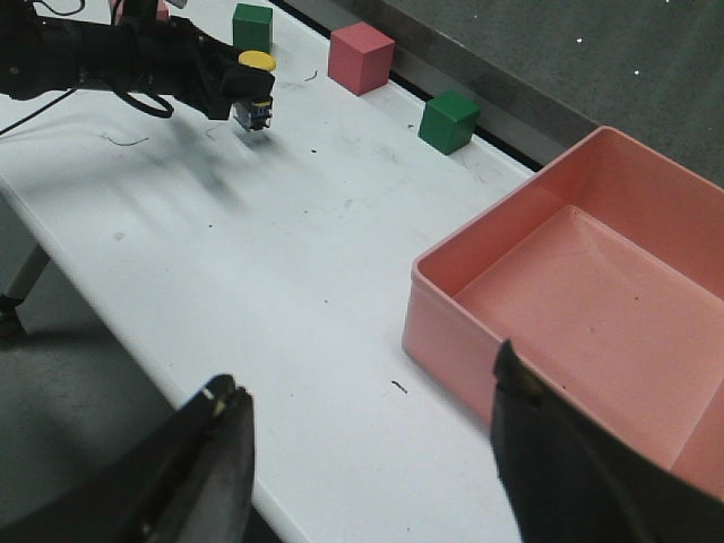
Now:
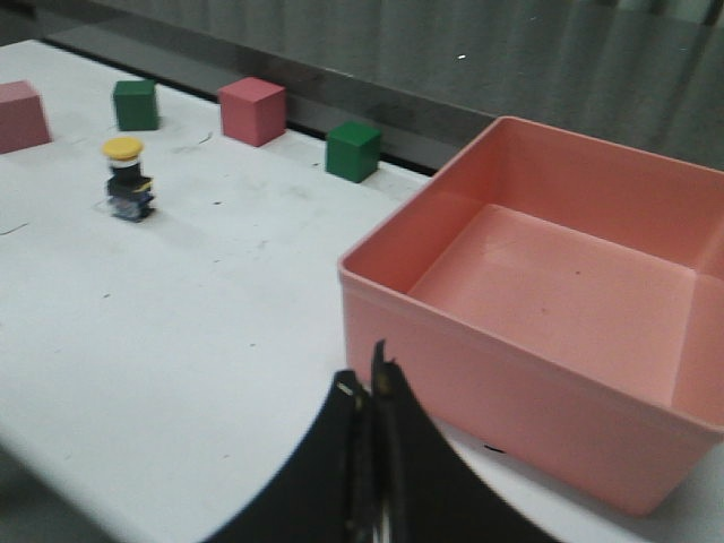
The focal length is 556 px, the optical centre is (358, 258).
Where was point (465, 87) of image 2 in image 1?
[575, 80]
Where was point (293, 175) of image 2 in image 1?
[386, 134]
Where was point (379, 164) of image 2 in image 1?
[471, 137]
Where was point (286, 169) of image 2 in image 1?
[381, 125]
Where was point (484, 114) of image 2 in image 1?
[587, 118]
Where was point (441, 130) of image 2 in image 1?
[540, 121]
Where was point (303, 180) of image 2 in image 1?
[395, 141]
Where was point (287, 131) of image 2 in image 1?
[389, 82]
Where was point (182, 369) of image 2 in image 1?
[265, 310]
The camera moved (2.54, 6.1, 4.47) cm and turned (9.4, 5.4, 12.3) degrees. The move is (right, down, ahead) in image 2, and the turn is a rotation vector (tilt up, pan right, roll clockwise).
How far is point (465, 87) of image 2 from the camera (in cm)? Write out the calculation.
Match in image 1: (575, 80)
Lens distortion: small
Corrected for the turn = (575, 80) rotated by (-9.4, -5.4, -12.3) degrees = (479, 146)
Parallax in y = 146 - 87 = 59 px
Pixels from centre = 146 - 258 = -112 px
Depth = (focal length · move down - pixels from centre · move ahead) / parallax = (556 · 6.1 - (-112) · 4.47) / 59 = (3391.6 - (-500.64)) / 59 = 3892.24 / 59 = 66.0 cm
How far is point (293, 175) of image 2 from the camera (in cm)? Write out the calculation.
Match in image 1: (386, 134)
Lens distortion: small
Corrected for the turn = (386, 134) rotated by (-9.4, -5.4, -12.3) degrees = (317, 229)
Parallax in y = 229 - 175 = 54 px
Pixels from centre = 229 - 258 = -29 px
Depth = (focal length · move down - pixels from centre · move ahead) / parallax = (556 · 6.1 - (-29) · 4.47) / 54 = (3391.6 - (-129.63)) / 54 = 3521.23 / 54 = 65.2 cm
